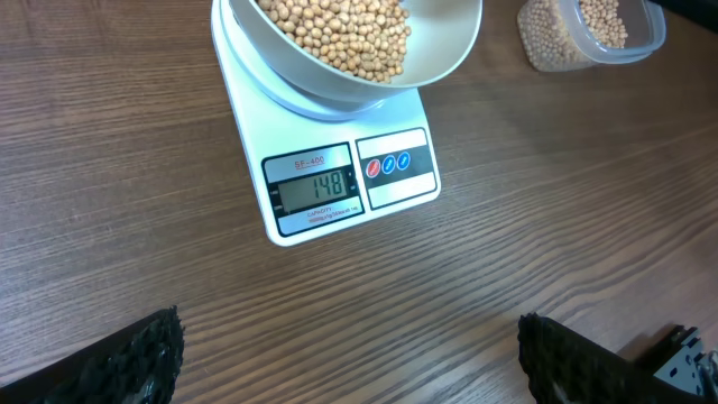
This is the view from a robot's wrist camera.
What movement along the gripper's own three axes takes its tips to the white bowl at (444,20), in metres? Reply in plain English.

Go 0.061 m right, 0.075 m up and 0.219 m forward.

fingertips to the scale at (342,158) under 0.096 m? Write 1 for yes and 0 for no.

0

